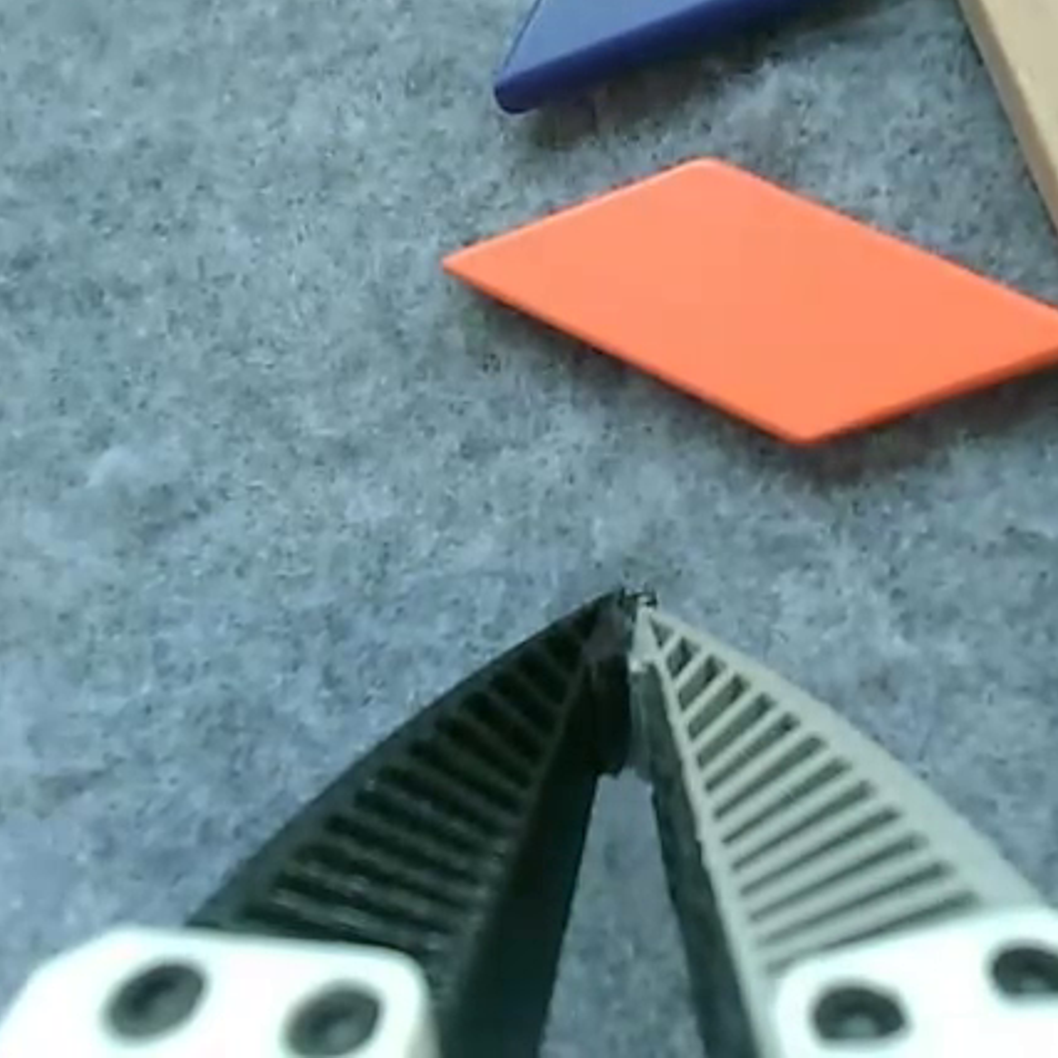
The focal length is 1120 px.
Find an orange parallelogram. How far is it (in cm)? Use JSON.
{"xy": [786, 313], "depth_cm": 12.3}
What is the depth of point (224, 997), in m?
0.07
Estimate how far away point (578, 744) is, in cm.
10.9
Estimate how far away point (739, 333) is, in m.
0.12
